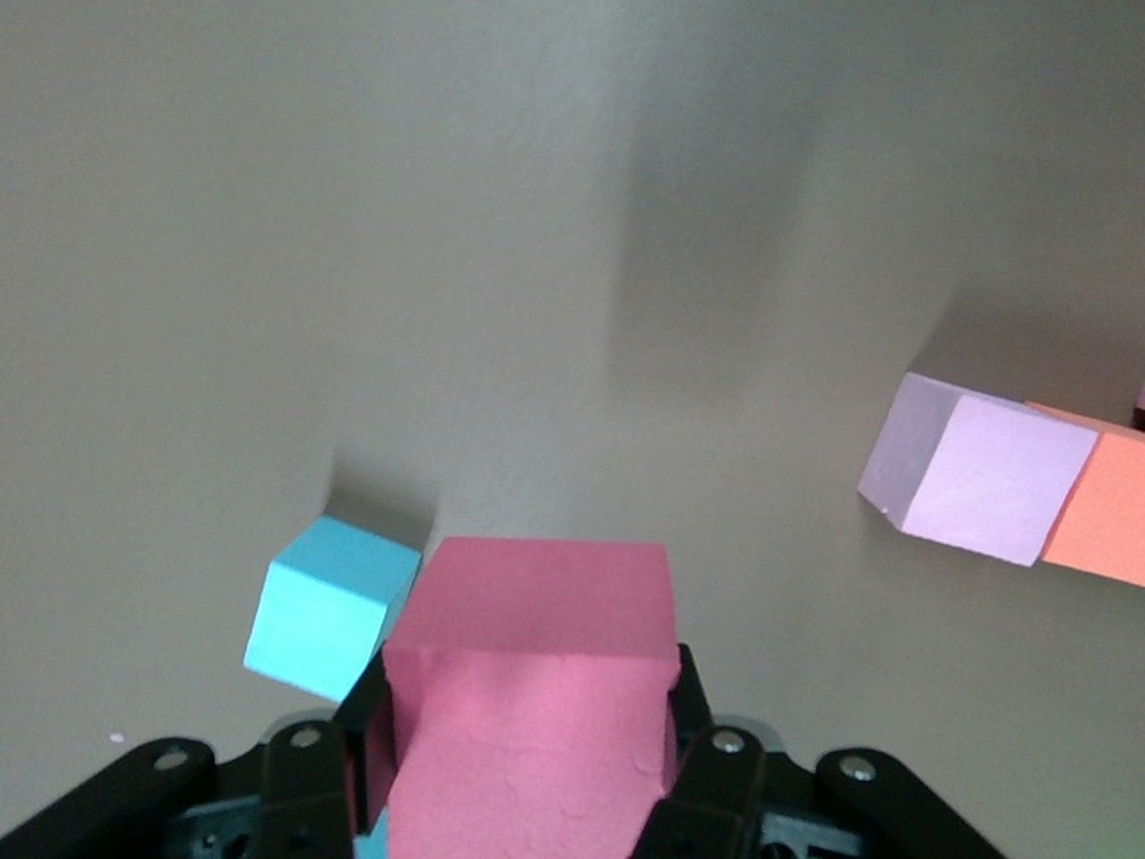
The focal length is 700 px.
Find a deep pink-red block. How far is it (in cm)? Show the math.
Position in the image: (530, 654)
Endpoints: (394, 699), (666, 696)
Apparent size = sqrt((666 - 394)^2 + (699 - 696)^2) = 272 px
Real size ≈ 5.3 cm
Depth = focal length * real size / apparent size = 700 * 5.3 / 272 = 13.6 cm
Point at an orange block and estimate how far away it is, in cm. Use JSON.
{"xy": [1099, 532], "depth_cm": 28.8}
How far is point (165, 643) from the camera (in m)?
0.409
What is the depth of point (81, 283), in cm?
35.4
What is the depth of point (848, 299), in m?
0.328
